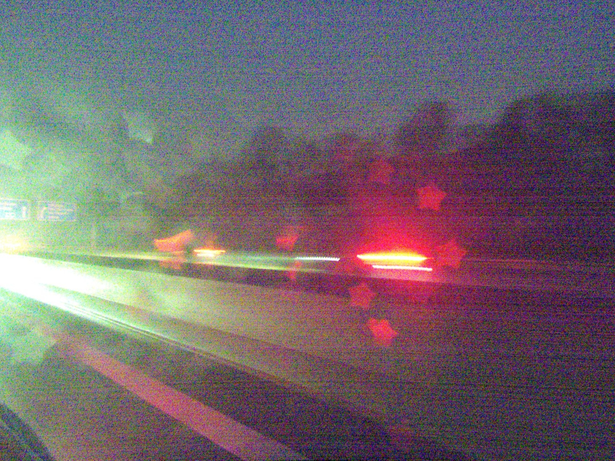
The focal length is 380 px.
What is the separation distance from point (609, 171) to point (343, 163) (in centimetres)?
2959

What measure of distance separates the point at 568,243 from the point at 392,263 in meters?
13.6

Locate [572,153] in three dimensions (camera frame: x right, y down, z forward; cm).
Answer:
(2241, -630, 3192)

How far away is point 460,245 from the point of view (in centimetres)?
2714

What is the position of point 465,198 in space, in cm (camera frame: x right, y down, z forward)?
(1124, -224, 2705)

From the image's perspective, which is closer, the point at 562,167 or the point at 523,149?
the point at 562,167

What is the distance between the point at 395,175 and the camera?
46102 millimetres

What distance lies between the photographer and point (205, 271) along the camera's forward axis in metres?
8.86

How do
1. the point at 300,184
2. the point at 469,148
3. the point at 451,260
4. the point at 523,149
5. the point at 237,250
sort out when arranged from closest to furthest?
1. the point at 451,260
2. the point at 523,149
3. the point at 469,148
4. the point at 237,250
5. the point at 300,184

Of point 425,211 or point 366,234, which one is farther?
point 366,234

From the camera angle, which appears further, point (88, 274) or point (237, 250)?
point (237, 250)

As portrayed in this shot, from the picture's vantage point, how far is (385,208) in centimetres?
3119

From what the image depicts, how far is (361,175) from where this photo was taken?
48054 mm

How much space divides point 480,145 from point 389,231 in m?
16.4

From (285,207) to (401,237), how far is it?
64.8 ft

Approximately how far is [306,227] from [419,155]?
16.9 m

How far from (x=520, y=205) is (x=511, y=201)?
58 cm

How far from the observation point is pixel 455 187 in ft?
104

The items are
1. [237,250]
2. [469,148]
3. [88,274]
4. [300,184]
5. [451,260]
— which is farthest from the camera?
[300,184]

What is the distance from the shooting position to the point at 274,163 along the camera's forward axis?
65.3 meters

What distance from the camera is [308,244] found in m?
37.0

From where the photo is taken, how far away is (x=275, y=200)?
4646cm

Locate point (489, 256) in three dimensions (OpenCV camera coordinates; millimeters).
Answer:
(12395, 1729, 25836)
